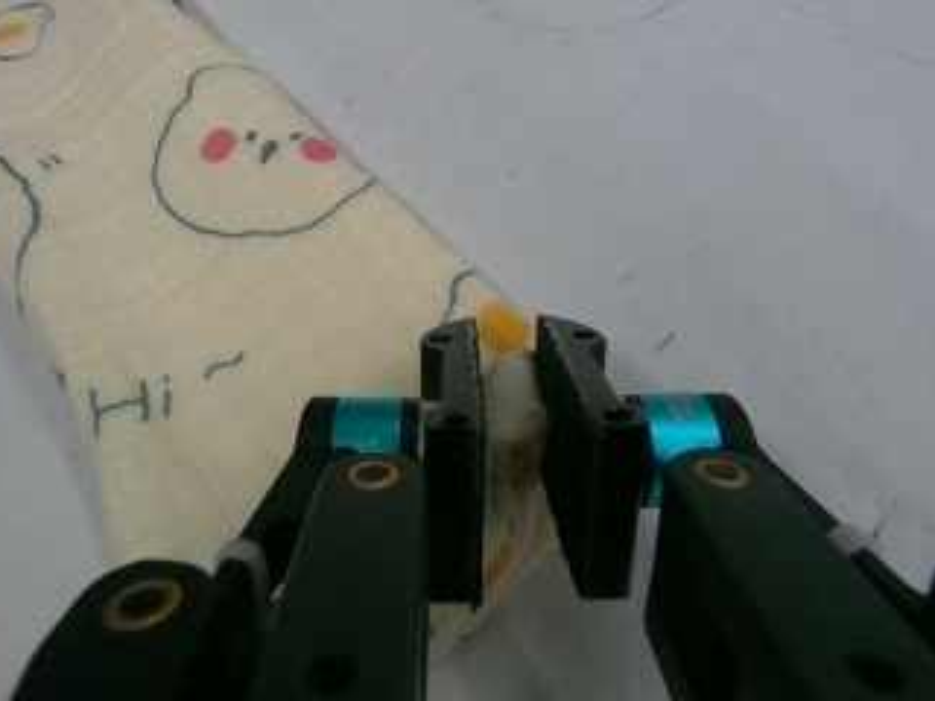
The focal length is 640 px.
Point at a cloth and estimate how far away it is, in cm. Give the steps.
Position in the image: (229, 281)
Edges: (51, 360), (395, 199)
Size in pixels = sqrt((395 - 51)^2 + (360 - 199)^2) = 380 px
Physical size: about 7.9 cm
Depth = focal length * physical size / size in pixels = 640 * 7.9 / 380 = 13.3 cm
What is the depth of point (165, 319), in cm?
12.6
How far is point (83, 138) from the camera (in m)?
0.17
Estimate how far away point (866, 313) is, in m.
0.10
